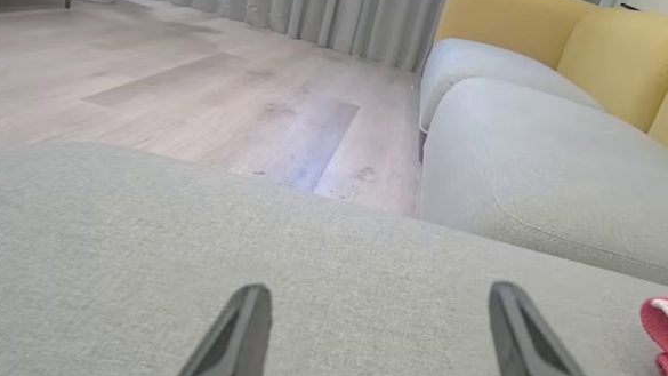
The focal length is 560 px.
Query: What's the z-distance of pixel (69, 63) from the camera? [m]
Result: 1.99m.
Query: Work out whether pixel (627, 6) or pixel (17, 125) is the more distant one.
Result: Pixel (627, 6).
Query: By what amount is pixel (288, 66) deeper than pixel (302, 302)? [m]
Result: 2.57m.
